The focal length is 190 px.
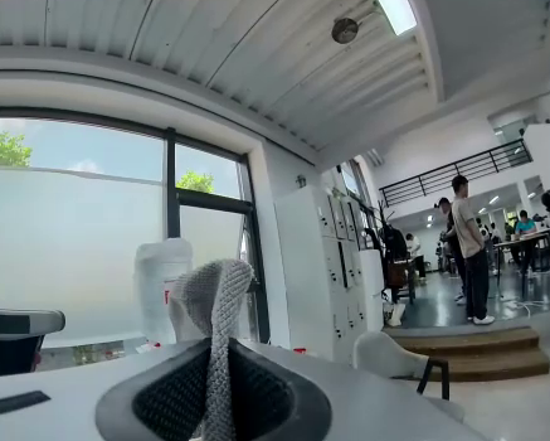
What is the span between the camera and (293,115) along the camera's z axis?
2268 millimetres

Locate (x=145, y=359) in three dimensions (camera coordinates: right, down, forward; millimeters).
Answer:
(-52, 60, 55)

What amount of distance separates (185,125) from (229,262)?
6.333 feet

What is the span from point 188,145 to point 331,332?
7.002 ft

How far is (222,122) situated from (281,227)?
117.5cm

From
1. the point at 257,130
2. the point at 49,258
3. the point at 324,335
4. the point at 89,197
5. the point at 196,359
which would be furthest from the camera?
the point at 257,130

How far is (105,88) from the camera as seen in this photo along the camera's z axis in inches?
36.52

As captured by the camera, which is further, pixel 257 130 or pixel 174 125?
pixel 257 130

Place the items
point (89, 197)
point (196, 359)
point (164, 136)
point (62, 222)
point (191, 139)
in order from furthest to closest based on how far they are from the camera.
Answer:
point (191, 139), point (164, 136), point (89, 197), point (62, 222), point (196, 359)

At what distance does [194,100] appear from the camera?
1.494 meters

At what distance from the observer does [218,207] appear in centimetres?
177.2

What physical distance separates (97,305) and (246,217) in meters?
1.604

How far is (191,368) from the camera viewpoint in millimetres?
64

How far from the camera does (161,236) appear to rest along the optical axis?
1279 millimetres

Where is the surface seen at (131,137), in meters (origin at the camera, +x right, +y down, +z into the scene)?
(-1.184, -0.774, 1.302)

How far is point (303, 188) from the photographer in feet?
5.617

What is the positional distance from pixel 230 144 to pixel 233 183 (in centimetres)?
44.3

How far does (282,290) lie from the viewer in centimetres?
170.6

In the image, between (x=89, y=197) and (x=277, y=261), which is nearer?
(x=89, y=197)

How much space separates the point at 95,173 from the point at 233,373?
1637mm

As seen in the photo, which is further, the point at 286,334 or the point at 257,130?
the point at 257,130

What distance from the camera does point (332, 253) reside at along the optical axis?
1.625 m

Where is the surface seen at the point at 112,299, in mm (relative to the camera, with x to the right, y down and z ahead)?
(-1040, 504, 874)
